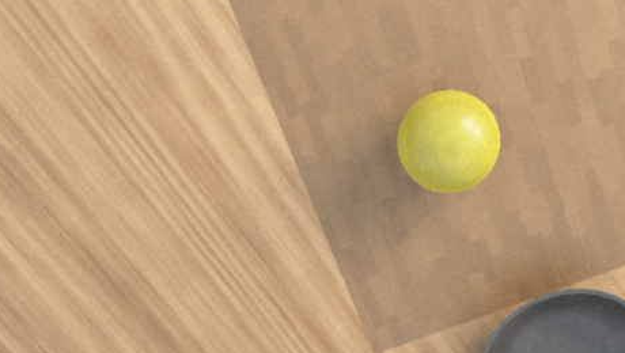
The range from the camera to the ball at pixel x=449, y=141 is 0.32 m.
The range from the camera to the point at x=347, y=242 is 0.39 m.
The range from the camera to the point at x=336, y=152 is 0.38 m.
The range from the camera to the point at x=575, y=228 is 0.38 m.
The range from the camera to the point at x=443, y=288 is 0.39 m.
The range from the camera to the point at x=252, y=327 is 0.40 m.
